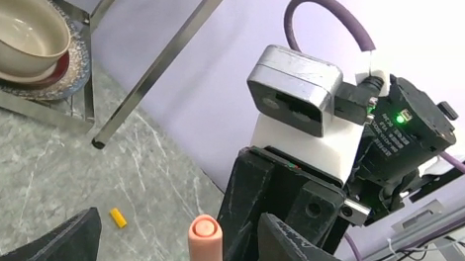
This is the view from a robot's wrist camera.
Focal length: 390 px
### If the goal is to get the yellow-orange cap at (118, 218) farther from the photo's vertical midline, should I tap its right or left side?
right

### Seen from the wrist camera, should the robot steer its gripper right or left to approach the yellow-orange cap at (118, 218)?
left

